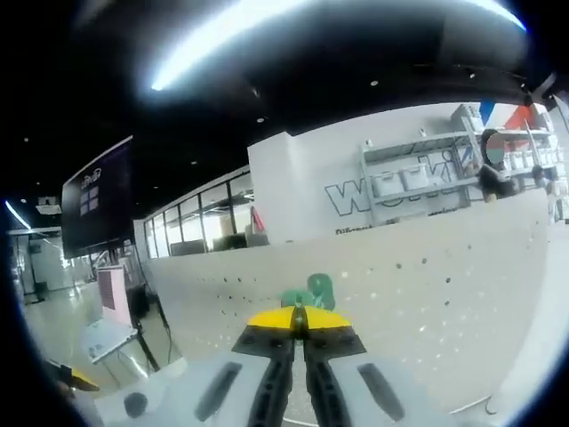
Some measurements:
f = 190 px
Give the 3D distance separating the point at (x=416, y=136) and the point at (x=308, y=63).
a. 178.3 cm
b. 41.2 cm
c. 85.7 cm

a.

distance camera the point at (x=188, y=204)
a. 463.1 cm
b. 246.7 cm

a.

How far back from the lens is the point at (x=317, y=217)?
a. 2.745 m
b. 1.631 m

a.

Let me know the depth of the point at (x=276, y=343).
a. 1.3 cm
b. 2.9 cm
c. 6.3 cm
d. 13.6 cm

c.

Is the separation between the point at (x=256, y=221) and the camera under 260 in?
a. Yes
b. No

a.

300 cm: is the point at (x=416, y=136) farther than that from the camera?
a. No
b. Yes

a.

